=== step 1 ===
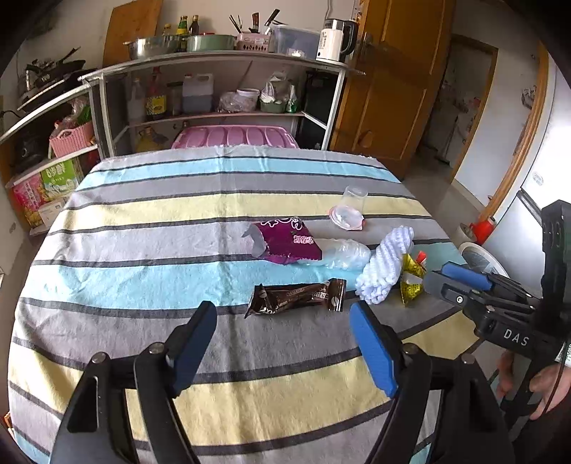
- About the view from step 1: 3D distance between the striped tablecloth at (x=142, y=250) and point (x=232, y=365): 14 cm
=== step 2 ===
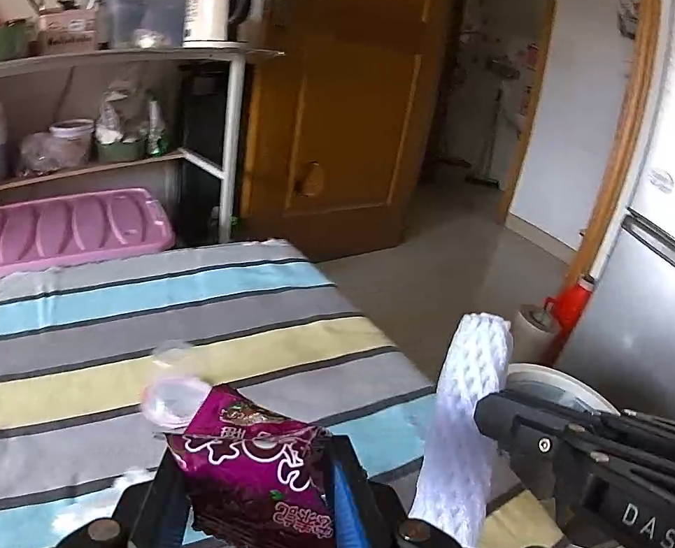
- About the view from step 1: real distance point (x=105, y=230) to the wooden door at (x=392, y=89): 145 cm
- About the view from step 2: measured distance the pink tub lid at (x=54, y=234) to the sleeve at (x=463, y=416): 91 cm
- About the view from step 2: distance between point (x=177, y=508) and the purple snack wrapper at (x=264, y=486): 2 cm
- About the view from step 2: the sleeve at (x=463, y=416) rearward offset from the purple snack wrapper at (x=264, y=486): 9 cm
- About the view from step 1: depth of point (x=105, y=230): 19 cm
